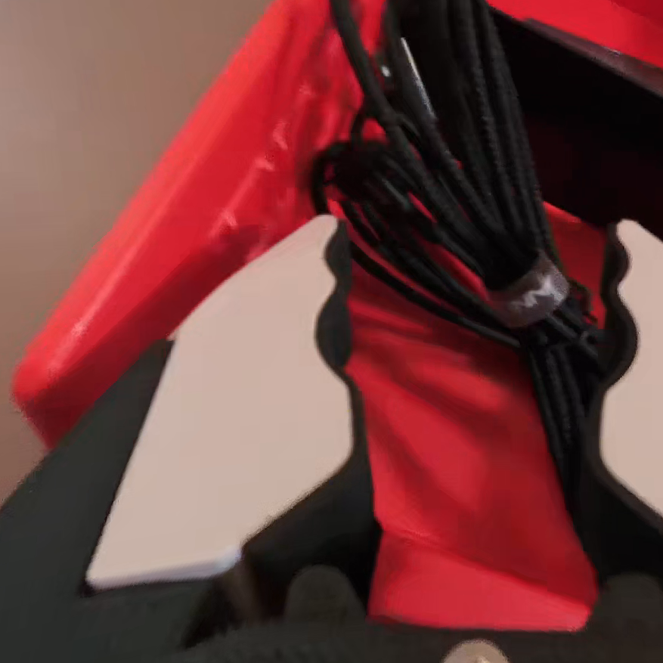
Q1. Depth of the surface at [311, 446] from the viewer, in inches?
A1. ~3.2 in

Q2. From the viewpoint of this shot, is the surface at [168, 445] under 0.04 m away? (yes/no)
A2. no

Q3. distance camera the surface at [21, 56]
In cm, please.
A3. ~23.6 cm

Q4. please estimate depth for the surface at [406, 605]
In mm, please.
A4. ~138 mm

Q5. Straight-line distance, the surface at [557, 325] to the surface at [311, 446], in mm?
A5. ~117 mm

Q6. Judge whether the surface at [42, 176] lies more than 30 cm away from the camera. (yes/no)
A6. no

